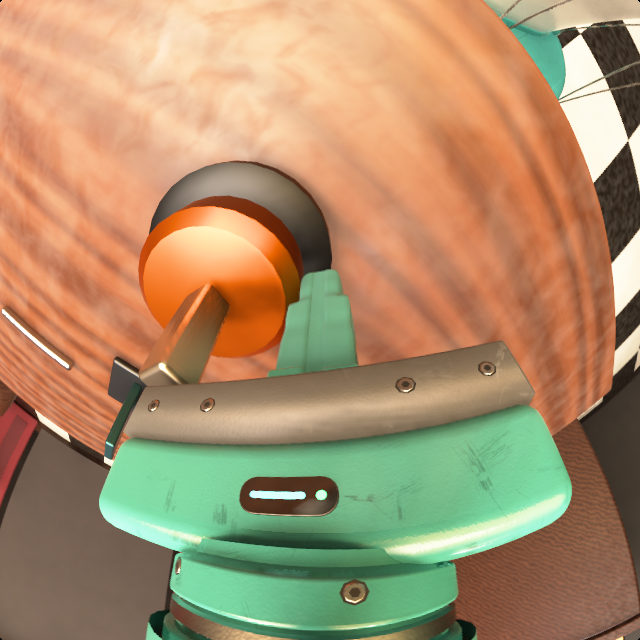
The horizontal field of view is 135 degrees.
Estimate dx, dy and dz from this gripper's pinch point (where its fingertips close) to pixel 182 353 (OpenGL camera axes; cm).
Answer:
(-5.4, -3.1, 5.8)

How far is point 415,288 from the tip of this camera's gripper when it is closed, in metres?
0.094

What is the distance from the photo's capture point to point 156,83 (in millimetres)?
108

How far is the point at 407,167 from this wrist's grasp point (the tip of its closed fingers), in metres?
0.098

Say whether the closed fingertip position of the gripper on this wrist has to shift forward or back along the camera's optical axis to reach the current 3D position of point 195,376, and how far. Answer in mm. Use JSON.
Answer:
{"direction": "back", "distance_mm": 56}

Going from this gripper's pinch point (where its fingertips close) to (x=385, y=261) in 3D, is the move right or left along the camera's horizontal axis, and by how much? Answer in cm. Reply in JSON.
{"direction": "right", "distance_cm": 4.7}

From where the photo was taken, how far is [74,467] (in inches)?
90.78

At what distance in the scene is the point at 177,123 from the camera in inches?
5.09

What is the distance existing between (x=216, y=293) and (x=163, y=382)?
0.056 metres

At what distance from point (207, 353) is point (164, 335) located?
2.1 centimetres

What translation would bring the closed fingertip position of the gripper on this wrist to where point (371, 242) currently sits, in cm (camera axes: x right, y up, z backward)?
(3.5, 3.7, -3.4)

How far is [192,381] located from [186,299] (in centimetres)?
5.1

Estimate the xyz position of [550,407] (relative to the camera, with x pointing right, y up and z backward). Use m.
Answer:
(0.416, -0.158, -0.348)

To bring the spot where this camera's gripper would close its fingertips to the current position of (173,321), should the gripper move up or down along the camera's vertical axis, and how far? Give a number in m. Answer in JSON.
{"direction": "down", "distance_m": 0.019}

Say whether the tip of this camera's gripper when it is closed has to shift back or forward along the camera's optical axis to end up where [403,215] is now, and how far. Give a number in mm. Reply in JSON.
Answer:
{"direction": "forward", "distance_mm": 22}

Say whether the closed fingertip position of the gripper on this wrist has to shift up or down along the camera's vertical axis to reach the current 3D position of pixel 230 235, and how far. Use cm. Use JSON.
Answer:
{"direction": "up", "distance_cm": 2.0}

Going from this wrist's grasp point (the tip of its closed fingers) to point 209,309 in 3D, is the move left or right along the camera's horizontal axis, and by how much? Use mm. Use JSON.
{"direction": "left", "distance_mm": 54}

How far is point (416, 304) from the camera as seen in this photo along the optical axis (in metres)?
0.218

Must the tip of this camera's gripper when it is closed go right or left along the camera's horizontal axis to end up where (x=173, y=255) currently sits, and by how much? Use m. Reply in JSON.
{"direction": "left", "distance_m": 0.076}

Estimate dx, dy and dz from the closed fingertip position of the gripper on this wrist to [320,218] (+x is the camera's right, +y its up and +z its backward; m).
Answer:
(-0.002, 0.044, -0.008)
